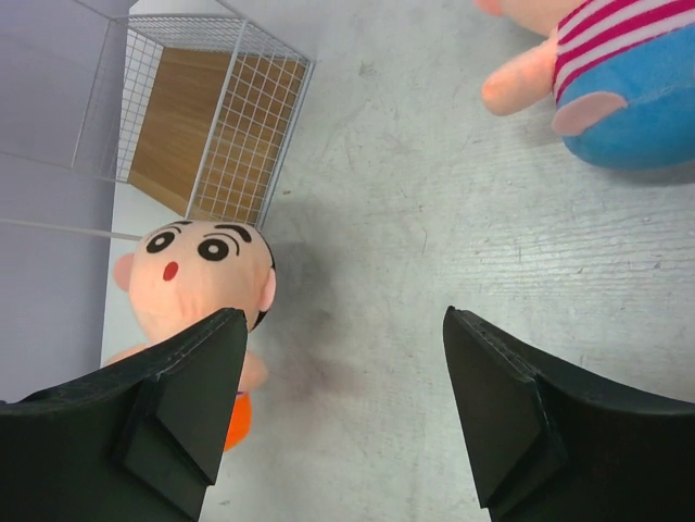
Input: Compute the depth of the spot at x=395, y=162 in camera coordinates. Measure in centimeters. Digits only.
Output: 33
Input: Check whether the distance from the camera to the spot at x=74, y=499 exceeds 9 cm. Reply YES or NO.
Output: NO
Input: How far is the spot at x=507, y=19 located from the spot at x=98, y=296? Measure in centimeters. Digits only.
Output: 65
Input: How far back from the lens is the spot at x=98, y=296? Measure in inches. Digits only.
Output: 26
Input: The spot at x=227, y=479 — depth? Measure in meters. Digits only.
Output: 0.42
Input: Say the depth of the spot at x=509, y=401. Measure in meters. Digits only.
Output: 0.09
